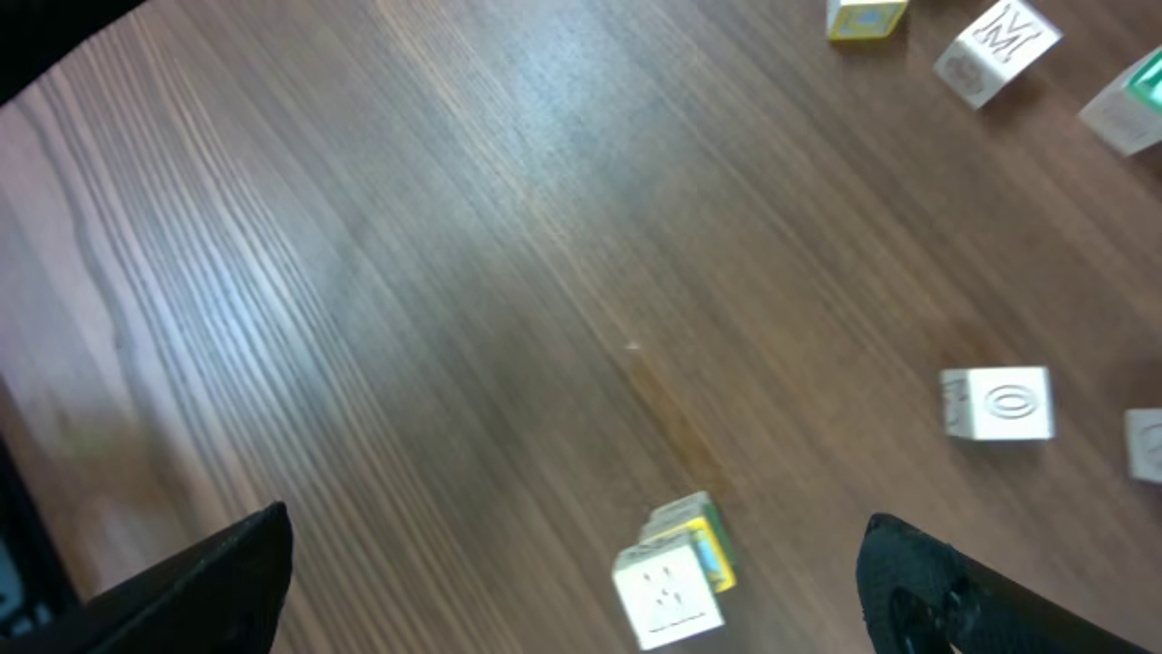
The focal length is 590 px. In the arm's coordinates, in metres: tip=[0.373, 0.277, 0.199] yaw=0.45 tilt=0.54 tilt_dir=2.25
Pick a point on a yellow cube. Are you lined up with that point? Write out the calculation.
Yellow cube: pixel (848, 28)
Where the gripper would land: (633, 434)
Error right in the image ≈ 0.109 m
Error up in the image ≈ 0.203 m
Image right, in the arm's axes = (cos(yaw), sin(yaw)) = (cos(0.45), sin(0.45)) = (0.900, 0.435)
Image up, in the arm's axes = (-sin(yaw), cos(yaw)) = (-0.435, 0.900)
Move = error right × image right + error up × image up = 0.109 × (0.900, 0.435) + 0.203 × (-0.435, 0.900) = (0.010, 0.230) m
Goal = tip + move = (0.373, 0.277) + (0.010, 0.230) = (0.383, 0.507) m
Distance to move = √(0.010² + 0.230²) = 0.230 m
Lined up (within 0.02 m)? 0.230 ≥ 0.02, so no
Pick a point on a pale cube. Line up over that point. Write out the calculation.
Pale cube: pixel (999, 400)
Where the gripper would land: (633, 434)
Error right in the image ≈ 0.157 m
Error up in the image ≈ 0.019 m
Image right, in the arm's axes = (cos(yaw), sin(yaw)) = (cos(0.45), sin(0.45)) = (0.900, 0.435)
Image up, in the arm's axes = (-sin(yaw), cos(yaw)) = (-0.435, 0.900)
Move = error right × image right + error up × image up = 0.157 × (0.900, 0.435) + 0.019 × (-0.435, 0.900) = (0.133, 0.085) m
Goal = tip + move = (0.373, 0.277) + (0.133, 0.085) = (0.506, 0.362) m
Distance to move = √(0.133² + 0.085²) = 0.158 m
Lined up already (within 0.02 m)? 0.158 ≥ 0.02, so no
